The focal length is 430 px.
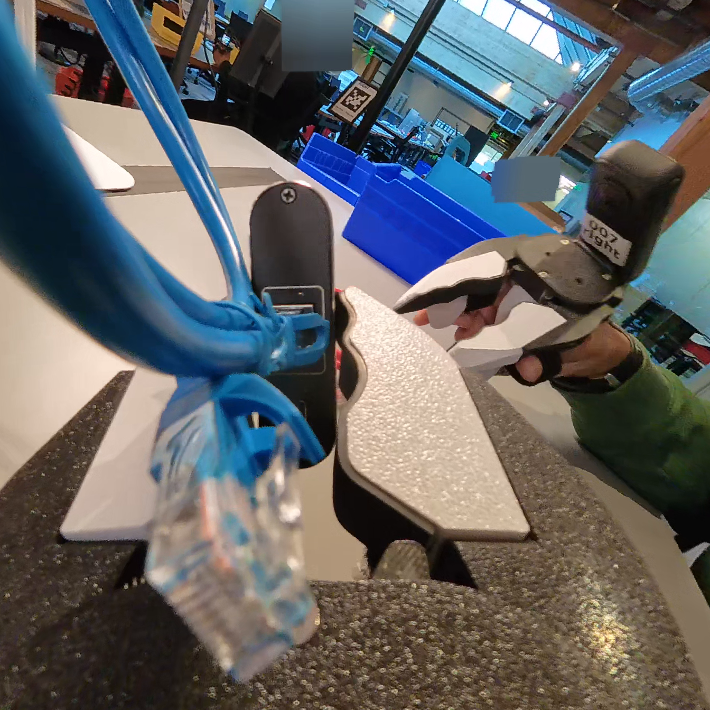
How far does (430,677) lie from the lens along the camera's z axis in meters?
0.05

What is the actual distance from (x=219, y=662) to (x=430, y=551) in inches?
1.30

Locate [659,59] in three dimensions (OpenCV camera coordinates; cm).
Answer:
(329.5, -328.1, 500.2)

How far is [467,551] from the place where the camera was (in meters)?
0.07

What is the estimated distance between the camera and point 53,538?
0.06 metres

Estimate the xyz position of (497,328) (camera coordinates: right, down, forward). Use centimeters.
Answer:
(9.1, -1.9, 29.7)

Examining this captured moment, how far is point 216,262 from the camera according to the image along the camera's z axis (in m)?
0.34

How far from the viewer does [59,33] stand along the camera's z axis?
1.41m

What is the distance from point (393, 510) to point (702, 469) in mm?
494

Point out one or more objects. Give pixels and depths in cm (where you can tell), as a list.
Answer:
- black switch (292, 259): 11.4 cm
- green sleeve (668, 451): 44.7 cm
- blue ethernet cord (9, 149)

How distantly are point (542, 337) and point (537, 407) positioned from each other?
23.0 centimetres

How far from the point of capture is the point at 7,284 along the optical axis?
196mm

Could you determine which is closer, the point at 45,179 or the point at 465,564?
the point at 45,179

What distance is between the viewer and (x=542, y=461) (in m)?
0.08

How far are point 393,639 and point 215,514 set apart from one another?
2.5cm

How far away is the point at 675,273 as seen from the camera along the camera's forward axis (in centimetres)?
394.0
